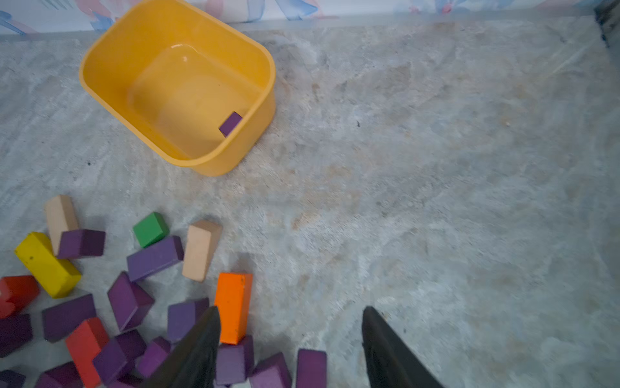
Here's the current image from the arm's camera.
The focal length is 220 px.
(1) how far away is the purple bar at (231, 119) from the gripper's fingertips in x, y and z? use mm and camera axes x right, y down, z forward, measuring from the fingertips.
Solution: [-80, -136, 173]
